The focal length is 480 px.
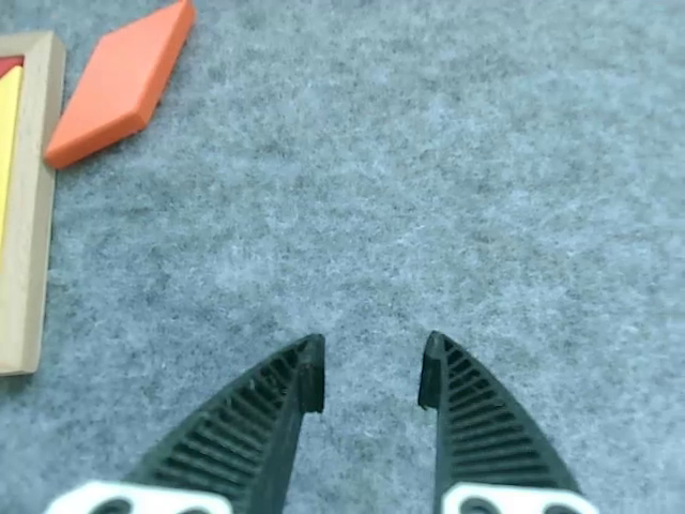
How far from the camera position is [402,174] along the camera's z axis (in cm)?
16.0

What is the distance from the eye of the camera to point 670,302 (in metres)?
0.145

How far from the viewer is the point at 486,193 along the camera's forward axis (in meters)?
0.157

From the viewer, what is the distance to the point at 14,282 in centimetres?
14.8

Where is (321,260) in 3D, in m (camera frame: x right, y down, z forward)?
(-0.011, 0.001, 0.154)

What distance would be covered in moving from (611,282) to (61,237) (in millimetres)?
176

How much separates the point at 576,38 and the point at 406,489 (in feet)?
0.524

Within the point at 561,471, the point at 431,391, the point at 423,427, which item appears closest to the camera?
the point at 561,471

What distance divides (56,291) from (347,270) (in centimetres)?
9.4

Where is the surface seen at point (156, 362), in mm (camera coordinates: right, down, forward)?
(-61, 32, 148)

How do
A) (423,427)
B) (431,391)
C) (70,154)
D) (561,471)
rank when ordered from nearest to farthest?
(561,471), (431,391), (423,427), (70,154)

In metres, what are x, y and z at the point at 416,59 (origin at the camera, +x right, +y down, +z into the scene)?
(0.022, -0.070, 0.172)

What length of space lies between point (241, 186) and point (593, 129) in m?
0.119

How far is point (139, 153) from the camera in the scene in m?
0.167

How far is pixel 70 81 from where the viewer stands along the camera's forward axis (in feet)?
0.581

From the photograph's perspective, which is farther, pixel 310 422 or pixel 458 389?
pixel 310 422

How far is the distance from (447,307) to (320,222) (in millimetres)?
49

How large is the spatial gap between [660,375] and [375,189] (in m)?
0.101

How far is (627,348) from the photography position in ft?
0.466

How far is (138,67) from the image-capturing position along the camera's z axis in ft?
0.543

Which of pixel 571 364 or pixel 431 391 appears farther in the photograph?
pixel 571 364

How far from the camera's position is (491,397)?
10.0 cm
